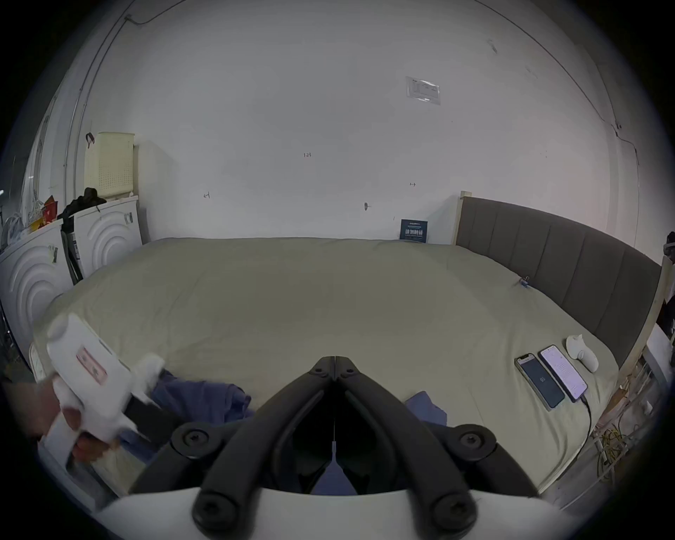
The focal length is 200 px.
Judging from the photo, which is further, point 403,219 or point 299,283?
point 403,219

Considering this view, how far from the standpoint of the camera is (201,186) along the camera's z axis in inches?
39.16

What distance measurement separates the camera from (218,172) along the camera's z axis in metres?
0.975

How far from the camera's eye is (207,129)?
0.857 m

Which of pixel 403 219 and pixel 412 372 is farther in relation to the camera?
pixel 403 219

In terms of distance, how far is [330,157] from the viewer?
987 mm

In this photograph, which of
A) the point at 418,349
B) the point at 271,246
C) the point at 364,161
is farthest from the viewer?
the point at 364,161

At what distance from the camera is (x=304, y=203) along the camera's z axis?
3.547 ft

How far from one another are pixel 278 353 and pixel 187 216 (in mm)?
1272

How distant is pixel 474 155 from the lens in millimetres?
965

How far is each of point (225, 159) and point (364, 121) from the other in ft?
2.745

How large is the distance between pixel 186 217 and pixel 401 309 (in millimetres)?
1384

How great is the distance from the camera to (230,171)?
98.0 centimetres

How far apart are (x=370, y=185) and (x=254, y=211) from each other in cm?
68.6

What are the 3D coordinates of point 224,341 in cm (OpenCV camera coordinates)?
(-21.0, 13.1, 31.6)

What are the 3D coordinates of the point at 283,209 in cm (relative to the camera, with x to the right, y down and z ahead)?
(-31.2, -35.2, 108.7)

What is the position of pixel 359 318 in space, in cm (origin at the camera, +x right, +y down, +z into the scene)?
(4.6, 10.2, 41.6)

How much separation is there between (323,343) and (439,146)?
1.253m

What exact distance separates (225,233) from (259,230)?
0.778 feet

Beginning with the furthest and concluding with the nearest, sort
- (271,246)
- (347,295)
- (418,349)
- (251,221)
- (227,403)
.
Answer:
(251,221)
(271,246)
(347,295)
(418,349)
(227,403)

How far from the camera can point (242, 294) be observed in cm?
47.6

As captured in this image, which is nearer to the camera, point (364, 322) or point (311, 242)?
point (364, 322)

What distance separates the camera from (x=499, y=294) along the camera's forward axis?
0.487m
